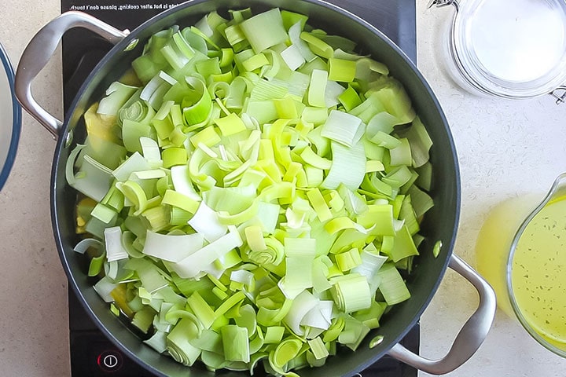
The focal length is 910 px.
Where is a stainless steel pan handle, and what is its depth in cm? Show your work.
Location: (45, 53)
Edges: (23, 107), (84, 14)
Span in the image = sqrt((84 - 23)**2 + (107 - 14)**2) = 111 px
Real span ~ 8.1 cm
Depth = focal length * real span / span in the image = 910 * 8.1 / 111 = 66.4 cm
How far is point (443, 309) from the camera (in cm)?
81.8
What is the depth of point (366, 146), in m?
0.743
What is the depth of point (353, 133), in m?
0.725
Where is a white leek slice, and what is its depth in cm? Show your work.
Location: (207, 254)
Edges: (178, 273), (239, 235)
Span in the image = sqrt((239 - 178)**2 + (273 - 235)**2) = 72 px
Real span ~ 5.4 cm
Depth = focal length * real span / span in the image = 910 * 5.4 / 72 = 68.2 cm
